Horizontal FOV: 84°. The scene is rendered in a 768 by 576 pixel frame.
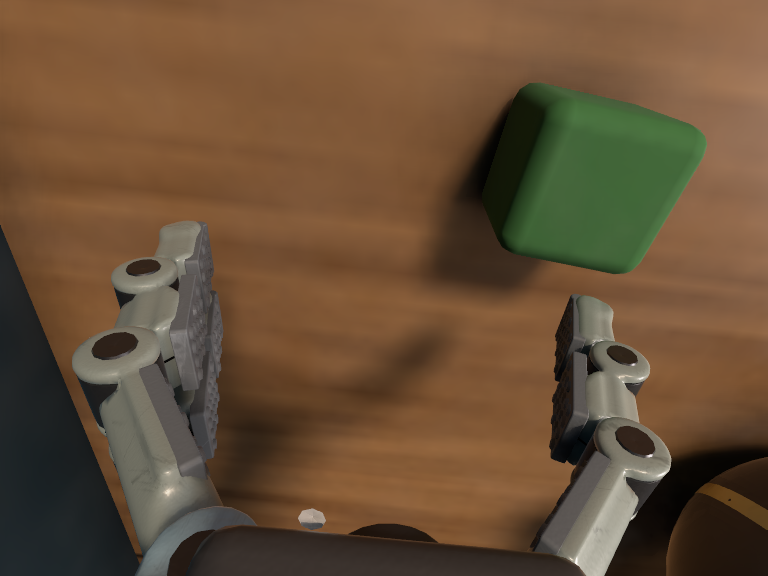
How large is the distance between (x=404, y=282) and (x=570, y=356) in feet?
0.386

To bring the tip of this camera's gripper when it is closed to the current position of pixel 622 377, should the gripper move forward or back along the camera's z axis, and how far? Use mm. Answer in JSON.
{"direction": "back", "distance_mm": 37}

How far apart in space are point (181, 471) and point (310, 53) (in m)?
0.162

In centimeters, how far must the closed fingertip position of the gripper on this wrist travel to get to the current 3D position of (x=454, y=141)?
8.4

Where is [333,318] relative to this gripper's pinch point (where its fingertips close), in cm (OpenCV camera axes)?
(-3.1, 1.4, 9.4)

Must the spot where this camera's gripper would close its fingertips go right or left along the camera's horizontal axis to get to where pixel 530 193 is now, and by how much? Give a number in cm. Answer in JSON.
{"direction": "right", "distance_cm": 4.7}

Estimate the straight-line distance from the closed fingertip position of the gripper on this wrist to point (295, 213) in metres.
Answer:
0.086

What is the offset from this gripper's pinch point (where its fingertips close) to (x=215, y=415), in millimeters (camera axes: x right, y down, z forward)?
(-50, 33, -25)

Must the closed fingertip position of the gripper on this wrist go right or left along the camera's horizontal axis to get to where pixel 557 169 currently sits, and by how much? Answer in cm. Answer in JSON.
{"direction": "right", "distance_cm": 5.4}

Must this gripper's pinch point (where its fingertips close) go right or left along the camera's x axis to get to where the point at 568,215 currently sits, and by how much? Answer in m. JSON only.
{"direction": "right", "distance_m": 0.061}

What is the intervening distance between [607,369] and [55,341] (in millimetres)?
299

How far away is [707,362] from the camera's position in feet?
0.802

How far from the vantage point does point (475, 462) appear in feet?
0.991

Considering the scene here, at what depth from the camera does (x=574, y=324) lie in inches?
4.98

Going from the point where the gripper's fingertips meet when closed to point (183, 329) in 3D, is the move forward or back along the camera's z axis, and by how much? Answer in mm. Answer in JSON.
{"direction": "back", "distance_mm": 56}

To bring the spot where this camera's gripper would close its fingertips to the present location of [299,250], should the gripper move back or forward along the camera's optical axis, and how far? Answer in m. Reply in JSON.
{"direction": "forward", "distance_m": 0.072}

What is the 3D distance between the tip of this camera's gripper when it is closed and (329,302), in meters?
0.094

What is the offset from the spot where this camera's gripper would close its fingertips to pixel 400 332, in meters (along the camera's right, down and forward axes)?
(0.007, 0.022, 0.097)

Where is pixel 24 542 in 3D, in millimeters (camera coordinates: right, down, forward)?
(-219, 155, 259)

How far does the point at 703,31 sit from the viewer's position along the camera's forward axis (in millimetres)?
160
